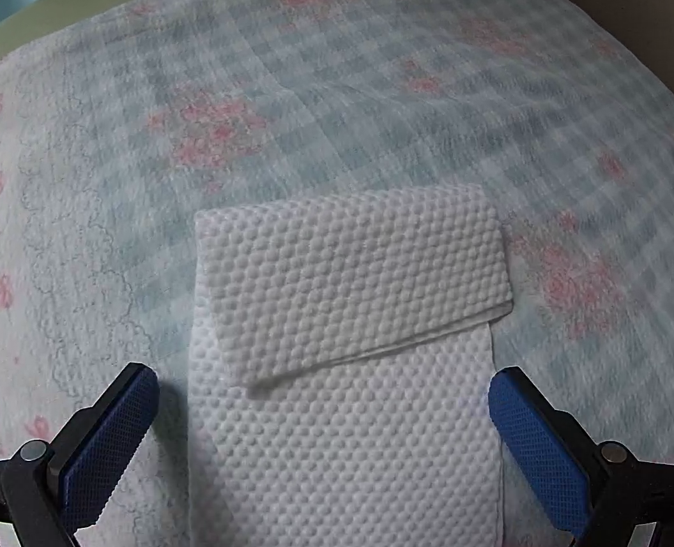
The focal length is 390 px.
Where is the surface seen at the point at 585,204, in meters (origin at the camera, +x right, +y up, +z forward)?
(0.109, 0.029, 0.145)

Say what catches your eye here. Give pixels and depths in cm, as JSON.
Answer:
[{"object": "bed", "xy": [389, 77], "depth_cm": 16.3}, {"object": "white embossed cloth", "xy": [344, 440], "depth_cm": 10.8}]

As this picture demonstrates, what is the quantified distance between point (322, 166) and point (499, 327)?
0.280 feet

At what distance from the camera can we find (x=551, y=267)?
0.13 metres

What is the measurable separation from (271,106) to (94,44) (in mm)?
126

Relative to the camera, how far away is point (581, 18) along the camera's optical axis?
0.21 m

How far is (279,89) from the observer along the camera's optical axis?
0.514ft

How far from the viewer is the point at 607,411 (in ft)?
0.37

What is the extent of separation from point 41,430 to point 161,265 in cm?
7.6

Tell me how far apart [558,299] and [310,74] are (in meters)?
0.14

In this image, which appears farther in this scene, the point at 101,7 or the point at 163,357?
the point at 101,7

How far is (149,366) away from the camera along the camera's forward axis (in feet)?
0.37

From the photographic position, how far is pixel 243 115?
150 millimetres

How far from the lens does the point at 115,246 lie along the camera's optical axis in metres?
0.13

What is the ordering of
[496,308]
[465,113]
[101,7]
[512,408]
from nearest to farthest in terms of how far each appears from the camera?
[512,408] < [496,308] < [465,113] < [101,7]

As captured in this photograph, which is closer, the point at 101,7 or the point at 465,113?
the point at 465,113

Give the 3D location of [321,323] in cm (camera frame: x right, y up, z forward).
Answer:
(-0.4, -1.4, 11.1)

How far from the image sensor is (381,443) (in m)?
0.11
